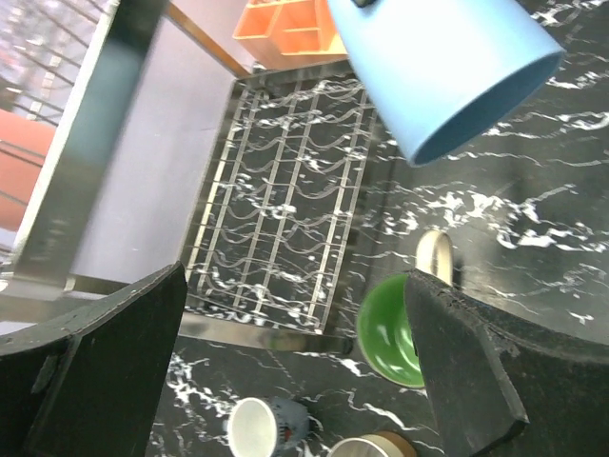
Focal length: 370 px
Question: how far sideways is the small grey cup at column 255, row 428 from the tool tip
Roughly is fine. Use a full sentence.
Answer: The lateral offset of the small grey cup at column 255, row 428 from the gripper fingertips is 4 centimeters left.

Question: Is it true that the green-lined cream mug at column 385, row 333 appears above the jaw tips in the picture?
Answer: No.

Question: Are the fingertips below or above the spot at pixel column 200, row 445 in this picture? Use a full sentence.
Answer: In the picture, the fingertips are above the spot at pixel column 200, row 445.

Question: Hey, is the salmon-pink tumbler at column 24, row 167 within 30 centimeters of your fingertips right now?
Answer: yes

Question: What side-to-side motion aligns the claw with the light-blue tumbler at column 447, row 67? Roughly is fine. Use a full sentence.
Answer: The horizontal offset in the image from the tool tip to the light-blue tumbler at column 447, row 67 is 6 centimeters right.

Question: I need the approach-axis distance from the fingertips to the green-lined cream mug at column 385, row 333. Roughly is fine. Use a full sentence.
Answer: Ignoring sideways offset, the green-lined cream mug at column 385, row 333 is ahead of the fingertips along the gripper's pointing direction by 9 centimeters.

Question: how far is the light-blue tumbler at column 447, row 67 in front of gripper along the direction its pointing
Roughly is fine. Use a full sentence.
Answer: For the fingertips to be even with the light-blue tumbler at column 447, row 67, the arm must advance 7 centimeters.

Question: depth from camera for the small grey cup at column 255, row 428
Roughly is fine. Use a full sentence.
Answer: From the look of it, the small grey cup at column 255, row 428 is 41 centimeters from the camera.

